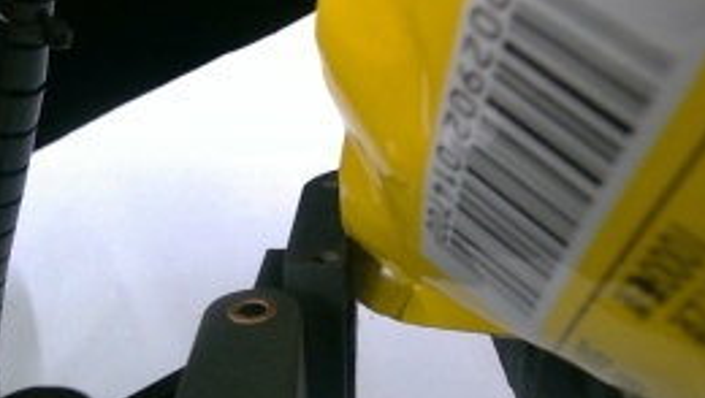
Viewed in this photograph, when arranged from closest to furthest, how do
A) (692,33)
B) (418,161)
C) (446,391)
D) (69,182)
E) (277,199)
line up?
1. (692,33)
2. (418,161)
3. (446,391)
4. (277,199)
5. (69,182)

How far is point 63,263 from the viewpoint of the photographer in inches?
11.99

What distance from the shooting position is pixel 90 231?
0.32 m

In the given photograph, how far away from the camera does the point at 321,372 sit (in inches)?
3.92

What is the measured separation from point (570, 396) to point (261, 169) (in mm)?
236

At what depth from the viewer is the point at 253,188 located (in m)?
0.31

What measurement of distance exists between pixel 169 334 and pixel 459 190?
0.21 metres

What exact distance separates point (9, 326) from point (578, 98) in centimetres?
30.8

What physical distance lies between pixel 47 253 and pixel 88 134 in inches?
3.66

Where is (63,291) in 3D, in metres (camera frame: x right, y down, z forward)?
(-0.140, 0.045, 0.292)

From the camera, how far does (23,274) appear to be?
1.004 feet

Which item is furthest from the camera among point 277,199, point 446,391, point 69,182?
point 69,182

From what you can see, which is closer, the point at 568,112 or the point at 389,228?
the point at 568,112

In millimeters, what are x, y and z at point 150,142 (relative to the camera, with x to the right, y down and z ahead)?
(-120, -34, 354)

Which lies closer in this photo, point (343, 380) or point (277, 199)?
point (343, 380)

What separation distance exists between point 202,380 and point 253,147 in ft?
0.86

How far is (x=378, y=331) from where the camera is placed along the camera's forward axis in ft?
0.77

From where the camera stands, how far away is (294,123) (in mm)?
335

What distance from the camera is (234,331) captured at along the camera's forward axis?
84mm

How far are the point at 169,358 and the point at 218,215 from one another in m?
0.08

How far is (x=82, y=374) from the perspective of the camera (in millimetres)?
257

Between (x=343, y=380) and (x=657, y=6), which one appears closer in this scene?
(x=657, y=6)

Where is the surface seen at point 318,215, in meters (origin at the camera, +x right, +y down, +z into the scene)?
(-0.007, 0.003, 0.119)
